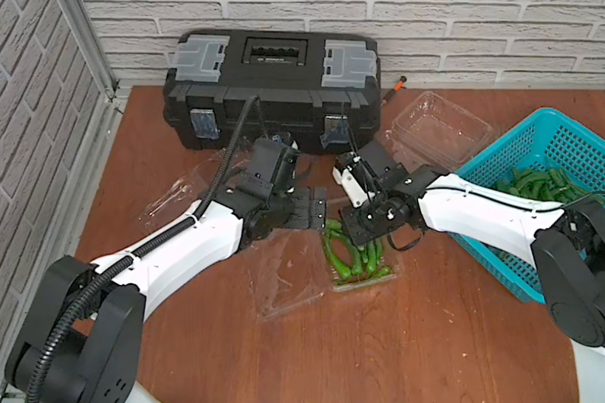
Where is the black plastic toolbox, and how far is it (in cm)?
(224, 85), 98.8 cm
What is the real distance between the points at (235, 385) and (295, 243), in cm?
24.6
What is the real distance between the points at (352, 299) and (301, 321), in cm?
9.4
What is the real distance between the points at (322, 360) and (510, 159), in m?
0.522
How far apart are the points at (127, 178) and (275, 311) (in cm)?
42.5
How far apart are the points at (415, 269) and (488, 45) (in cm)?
54.2
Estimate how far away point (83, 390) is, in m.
0.445
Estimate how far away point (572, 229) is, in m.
0.574
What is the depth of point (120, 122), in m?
1.166
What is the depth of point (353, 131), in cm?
100.8
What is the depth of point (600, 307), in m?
0.526
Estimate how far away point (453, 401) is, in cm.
81.7
